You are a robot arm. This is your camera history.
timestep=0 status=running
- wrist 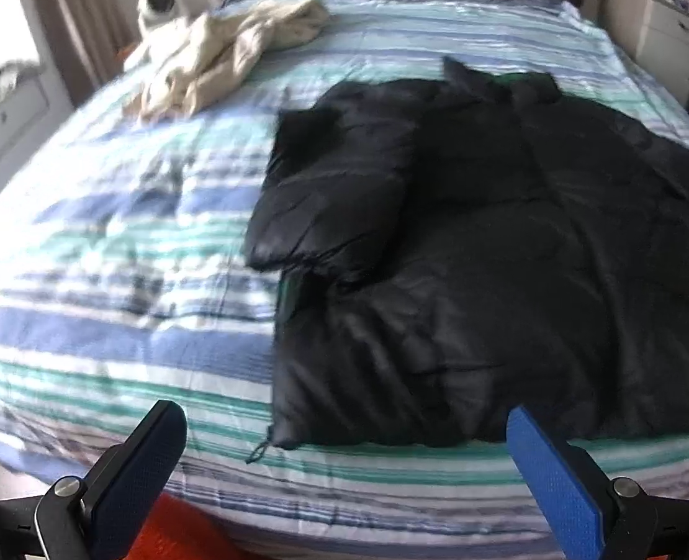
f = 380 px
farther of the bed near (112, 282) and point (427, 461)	the bed near (112, 282)
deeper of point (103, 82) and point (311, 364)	point (103, 82)
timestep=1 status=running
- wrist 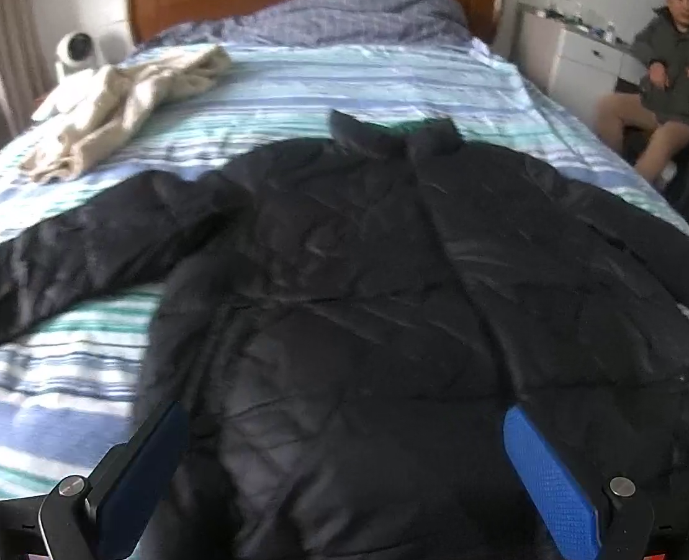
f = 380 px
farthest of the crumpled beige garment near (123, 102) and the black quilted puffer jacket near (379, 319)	the crumpled beige garment
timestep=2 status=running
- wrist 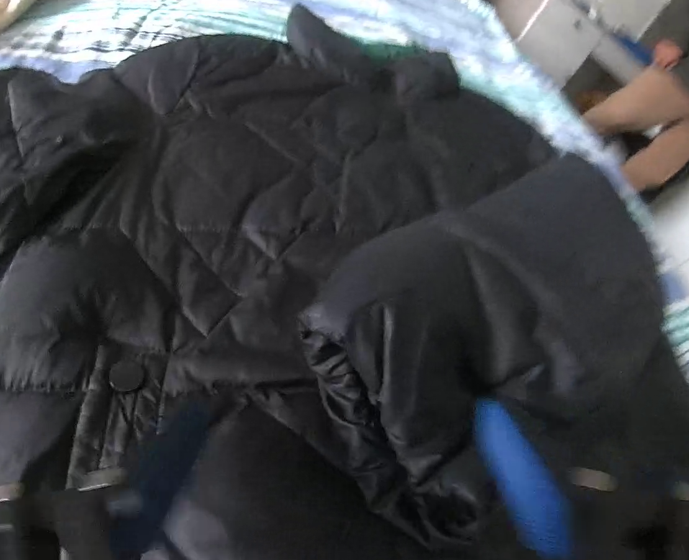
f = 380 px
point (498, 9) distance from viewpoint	140 cm
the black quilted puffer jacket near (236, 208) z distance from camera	21 cm
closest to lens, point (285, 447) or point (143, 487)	point (143, 487)
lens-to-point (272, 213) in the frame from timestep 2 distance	22 cm
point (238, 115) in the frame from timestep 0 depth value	56 cm
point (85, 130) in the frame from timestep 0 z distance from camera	64 cm
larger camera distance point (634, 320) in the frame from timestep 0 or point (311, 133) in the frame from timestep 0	point (311, 133) in the frame from timestep 0
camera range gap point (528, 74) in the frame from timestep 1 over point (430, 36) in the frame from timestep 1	35 cm
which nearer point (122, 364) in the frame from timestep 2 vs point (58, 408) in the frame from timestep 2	point (58, 408) in the frame from timestep 2
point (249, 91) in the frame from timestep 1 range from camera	82 cm
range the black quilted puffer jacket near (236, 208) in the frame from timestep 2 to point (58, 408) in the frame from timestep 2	14 cm
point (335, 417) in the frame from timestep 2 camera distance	14 cm
